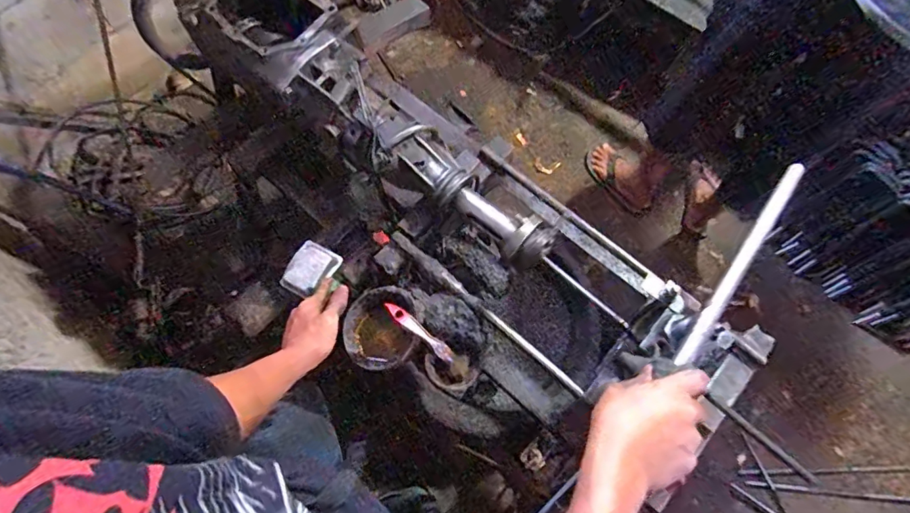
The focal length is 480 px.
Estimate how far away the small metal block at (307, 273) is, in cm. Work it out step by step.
Edge pixels: (324, 247), (296, 295)
Physical size across the line of sight ≈ 9.0 cm
Size in pixels = sqrt((324 - 296)^2 + (295 - 247)^2) = 56 px
Distance = focal length * physical size / size in pixels = 480 * 9.0 / 56 = 77.1 cm
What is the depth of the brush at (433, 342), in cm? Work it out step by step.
Edge pixels: (388, 302), (465, 376)
Physical size across the line of sight ≈ 15.8 cm
Size in pixels = sqrt((465 - 388)^2 + (376 - 302)^2) = 107 px
Distance = focal length * physical size / size in pixels = 480 * 15.8 / 107 = 70.9 cm
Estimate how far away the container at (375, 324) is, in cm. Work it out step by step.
Edge pixels: (381, 286), (381, 371)
Physical size across the line of sight ≈ 13.0 cm
Size in pixels = 371 - 286 = 85 px
Distance = focal length * physical size / size in pixels = 480 * 13.0 / 85 = 73.4 cm
